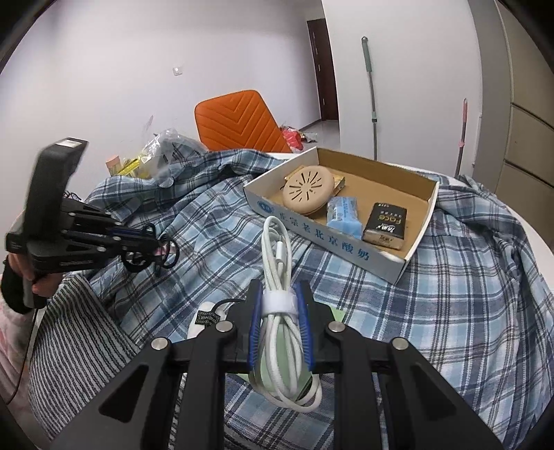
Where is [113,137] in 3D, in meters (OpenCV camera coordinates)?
(-1.210, -0.694, 1.115)

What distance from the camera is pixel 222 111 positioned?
0.838 m

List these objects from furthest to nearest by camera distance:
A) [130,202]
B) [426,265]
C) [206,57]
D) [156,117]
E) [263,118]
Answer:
[206,57]
[156,117]
[263,118]
[130,202]
[426,265]

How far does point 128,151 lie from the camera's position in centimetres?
127.1

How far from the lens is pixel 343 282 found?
207 millimetres

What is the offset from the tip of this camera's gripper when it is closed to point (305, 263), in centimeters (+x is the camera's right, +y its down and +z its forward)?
(3.1, 0.0, 10.6)

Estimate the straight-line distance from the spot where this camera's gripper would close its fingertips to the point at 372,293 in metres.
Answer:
0.113

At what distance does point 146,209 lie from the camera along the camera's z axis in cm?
36.2

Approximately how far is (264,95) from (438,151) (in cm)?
222.6

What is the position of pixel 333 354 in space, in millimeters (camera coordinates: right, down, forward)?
(22, 46, 69)

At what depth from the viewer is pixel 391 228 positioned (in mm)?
222

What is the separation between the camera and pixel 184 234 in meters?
0.312

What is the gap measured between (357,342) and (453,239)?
0.846 ft

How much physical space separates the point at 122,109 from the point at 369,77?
172.7 centimetres

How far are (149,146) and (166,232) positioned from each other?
19.9 cm

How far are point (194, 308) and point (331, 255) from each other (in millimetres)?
164

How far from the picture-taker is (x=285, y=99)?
2.769 m

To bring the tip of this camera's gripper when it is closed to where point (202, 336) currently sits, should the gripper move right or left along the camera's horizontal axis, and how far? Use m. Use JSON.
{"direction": "left", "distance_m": 0.029}

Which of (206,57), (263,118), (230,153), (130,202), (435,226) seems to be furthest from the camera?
(206,57)

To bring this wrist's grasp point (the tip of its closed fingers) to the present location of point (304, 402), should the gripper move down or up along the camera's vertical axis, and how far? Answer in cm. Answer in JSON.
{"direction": "down", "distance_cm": 5.3}

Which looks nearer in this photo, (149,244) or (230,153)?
(149,244)

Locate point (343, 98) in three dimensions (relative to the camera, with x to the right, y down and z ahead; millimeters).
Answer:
(436, -854, 1130)

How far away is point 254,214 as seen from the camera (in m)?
0.326

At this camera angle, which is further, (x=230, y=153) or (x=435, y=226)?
(x=230, y=153)

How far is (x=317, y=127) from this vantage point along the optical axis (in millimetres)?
3453

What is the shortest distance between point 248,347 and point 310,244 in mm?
194

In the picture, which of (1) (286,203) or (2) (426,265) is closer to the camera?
(2) (426,265)
